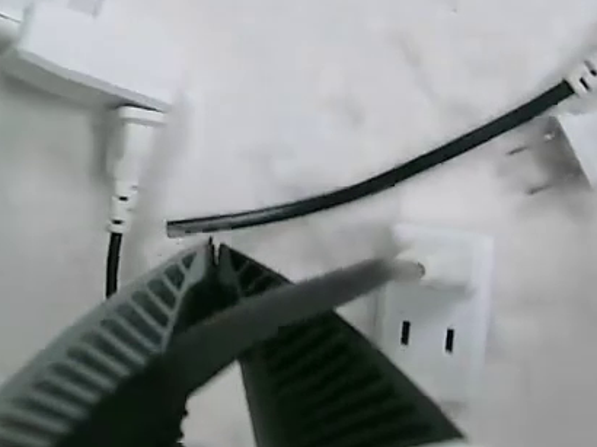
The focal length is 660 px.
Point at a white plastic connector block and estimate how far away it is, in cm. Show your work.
Position in the image: (431, 329)
Endpoints: (377, 306), (488, 321)
Apparent span = √((488 − 377)² + (321 − 306)²) = 112 px
True span ≈ 3.3 cm
Distance from the camera = focal length × true span ÷ apparent span = 660 × 3.3 ÷ 112 = 19.4 cm
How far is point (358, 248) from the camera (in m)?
0.21
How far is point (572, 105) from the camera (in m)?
0.19
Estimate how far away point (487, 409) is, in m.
0.20
